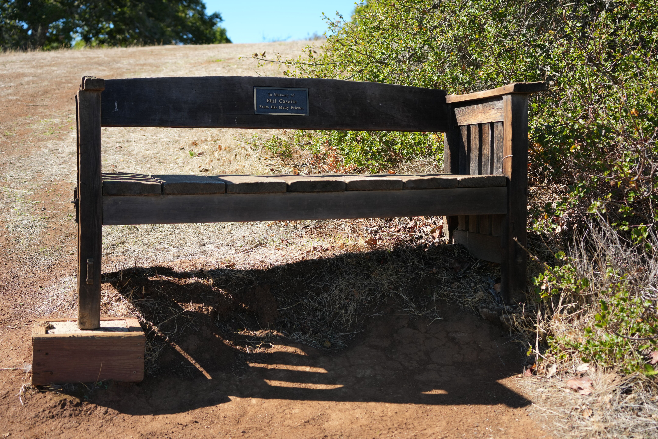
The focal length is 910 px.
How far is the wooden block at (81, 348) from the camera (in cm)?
277.3
